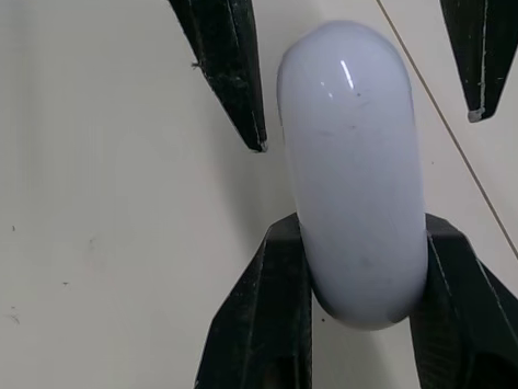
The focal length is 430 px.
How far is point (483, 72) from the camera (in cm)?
8.7
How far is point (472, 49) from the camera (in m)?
0.088
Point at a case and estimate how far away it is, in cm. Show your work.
Position in the image: (352, 180)
Edge pixels: (334, 20), (377, 329)
Size in pixels = √((377 - 334)² + (329 - 20)²) = 312 px
True size ≈ 5.2 cm
Distance = focal length × true size / size in pixels = 430 × 5.2 / 312 = 7.2 cm
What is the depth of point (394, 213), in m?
0.067
